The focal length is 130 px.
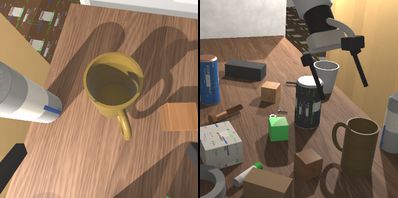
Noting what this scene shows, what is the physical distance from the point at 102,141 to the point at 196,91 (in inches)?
7.51

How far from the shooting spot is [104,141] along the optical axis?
0.231 m

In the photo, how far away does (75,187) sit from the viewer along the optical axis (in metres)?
0.219

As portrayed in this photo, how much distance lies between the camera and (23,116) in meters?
0.169

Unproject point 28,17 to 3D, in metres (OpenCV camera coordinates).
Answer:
(-0.569, -0.659, 1.127)

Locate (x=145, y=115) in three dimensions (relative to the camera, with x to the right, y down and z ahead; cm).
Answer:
(8.2, 2.9, 23.4)

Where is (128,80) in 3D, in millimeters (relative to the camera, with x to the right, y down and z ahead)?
(45, -28, 203)

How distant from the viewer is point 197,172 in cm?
20.4

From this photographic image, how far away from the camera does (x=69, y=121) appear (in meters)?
0.247

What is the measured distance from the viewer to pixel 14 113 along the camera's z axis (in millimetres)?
150

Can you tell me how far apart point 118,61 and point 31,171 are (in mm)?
227

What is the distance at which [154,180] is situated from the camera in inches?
8.21

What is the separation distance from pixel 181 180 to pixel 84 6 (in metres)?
0.387

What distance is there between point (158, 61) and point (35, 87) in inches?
8.64

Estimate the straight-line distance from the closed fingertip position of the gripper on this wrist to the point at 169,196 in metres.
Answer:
0.191

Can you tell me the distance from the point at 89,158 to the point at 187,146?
0.535 feet

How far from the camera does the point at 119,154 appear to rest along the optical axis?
22.4cm

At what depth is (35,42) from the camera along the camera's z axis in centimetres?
105.9

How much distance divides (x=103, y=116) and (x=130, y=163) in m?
0.088
